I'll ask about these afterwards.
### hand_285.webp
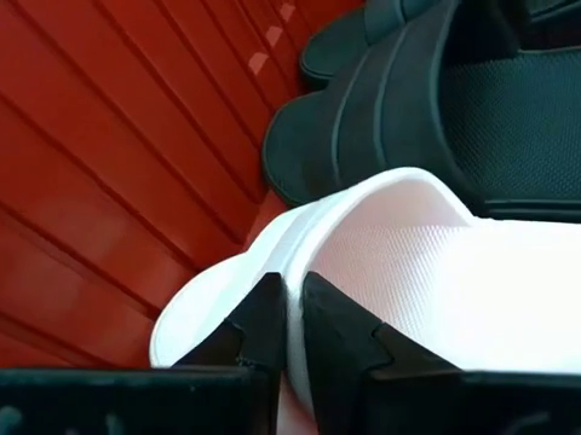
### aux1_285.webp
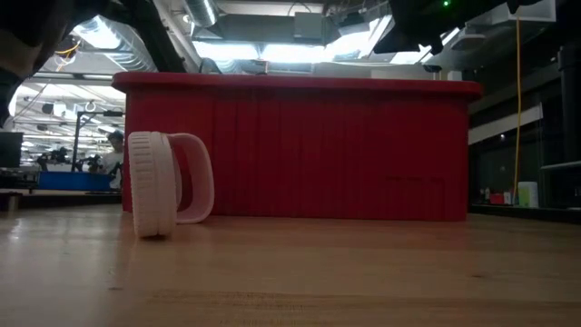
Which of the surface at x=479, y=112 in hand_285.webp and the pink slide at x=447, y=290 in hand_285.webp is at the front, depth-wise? The pink slide at x=447, y=290 in hand_285.webp.
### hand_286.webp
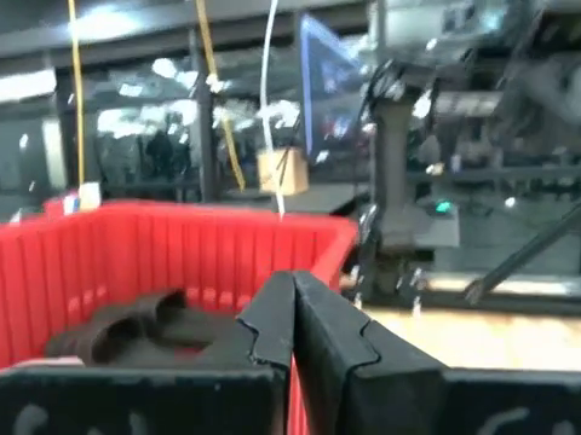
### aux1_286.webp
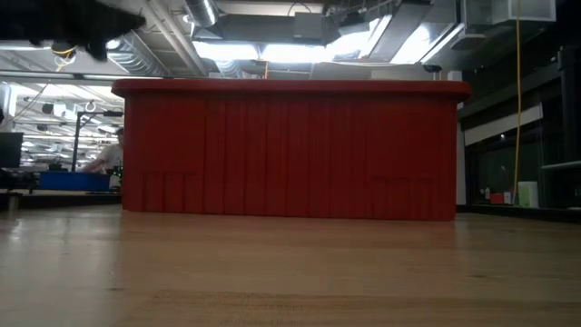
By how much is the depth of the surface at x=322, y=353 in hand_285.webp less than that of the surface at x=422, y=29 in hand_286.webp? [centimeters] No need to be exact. 353 centimetres.
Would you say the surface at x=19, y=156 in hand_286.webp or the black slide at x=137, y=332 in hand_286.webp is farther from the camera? The surface at x=19, y=156 in hand_286.webp.
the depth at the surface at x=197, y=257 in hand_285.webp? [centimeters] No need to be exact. Roughly 22 centimetres.
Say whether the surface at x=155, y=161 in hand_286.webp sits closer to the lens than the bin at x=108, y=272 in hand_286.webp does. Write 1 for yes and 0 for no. 0
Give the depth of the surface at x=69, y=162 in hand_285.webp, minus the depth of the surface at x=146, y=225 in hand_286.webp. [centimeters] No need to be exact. -52 centimetres.
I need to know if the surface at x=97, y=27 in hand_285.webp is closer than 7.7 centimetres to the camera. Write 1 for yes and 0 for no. 0
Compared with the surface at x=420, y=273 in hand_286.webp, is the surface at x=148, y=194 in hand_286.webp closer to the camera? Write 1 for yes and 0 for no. 0
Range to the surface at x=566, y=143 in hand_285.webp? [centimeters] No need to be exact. Roughly 16 centimetres.
